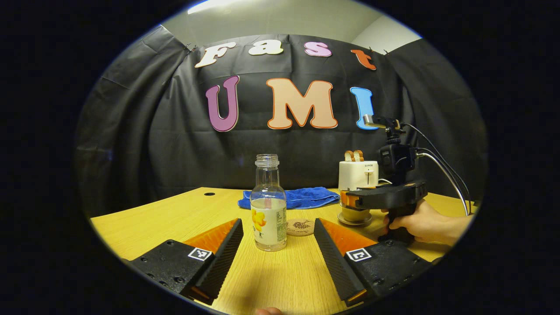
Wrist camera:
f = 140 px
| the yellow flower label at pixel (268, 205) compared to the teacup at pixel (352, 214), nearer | The yellow flower label. |
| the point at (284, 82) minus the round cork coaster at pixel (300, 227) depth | 0.330 m. |
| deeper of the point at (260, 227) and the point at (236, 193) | The point at (236, 193). |
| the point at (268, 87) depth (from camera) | 0.622 m. |
